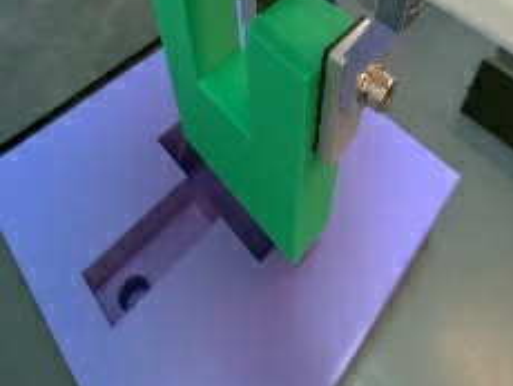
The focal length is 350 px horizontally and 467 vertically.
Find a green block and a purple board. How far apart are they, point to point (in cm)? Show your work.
Green block: at (248, 137), depth ≈ 16.4 cm
Purple board: at (230, 355), depth ≈ 17.8 cm
Difference across the image ≈ 8.3 cm
Depth difference = 17.8 - 16.4 = 1.4 cm
Distance = sqrt(difference across the image^2 + depth difference^2) = sqrt(8.3^2 + 1.4^2) = 8.4 cm
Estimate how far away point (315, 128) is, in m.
0.14
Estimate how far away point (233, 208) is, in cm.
24.4
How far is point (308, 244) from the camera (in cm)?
19.2
